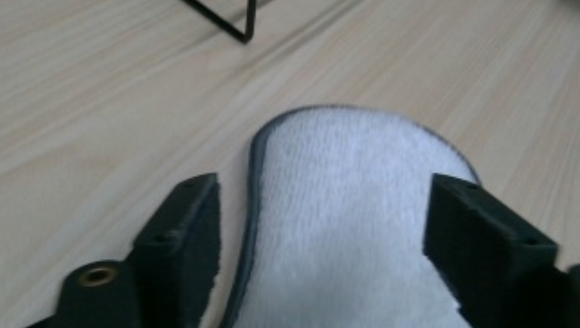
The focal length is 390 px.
Query: Along the viewing direction, how far away is pixel 13,114 (cm)?
Result: 15.8 cm.
Query: How far off is pixel 135,200 from whoever took this picture (cm)?
Result: 14.7 cm.
Query: What distance is there between pixel 45,125 and pixel 13,114 (cm)?
Result: 1.4 cm.
Query: If you measured from the camera, would pixel 45,125 or pixel 81,258 be closer?
Result: Pixel 81,258.
Query: Looking at this photo, what's the depth of pixel 400,100 (cm)?
Result: 20.2 cm.
